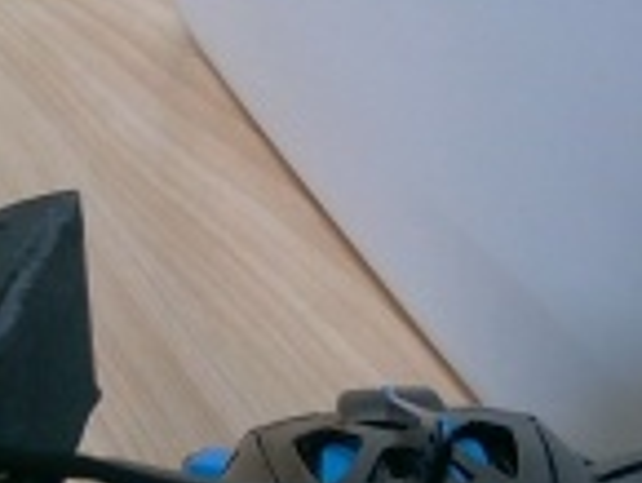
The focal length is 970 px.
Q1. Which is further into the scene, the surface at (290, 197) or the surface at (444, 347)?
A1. The surface at (290, 197).

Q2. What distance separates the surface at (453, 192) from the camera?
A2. About 0.204 m.

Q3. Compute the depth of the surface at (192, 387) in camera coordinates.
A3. About 0.231 m.

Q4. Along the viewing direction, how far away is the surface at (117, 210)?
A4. About 0.270 m.

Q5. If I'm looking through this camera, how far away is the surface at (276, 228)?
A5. About 0.267 m.

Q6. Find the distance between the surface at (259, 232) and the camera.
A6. About 0.265 m.

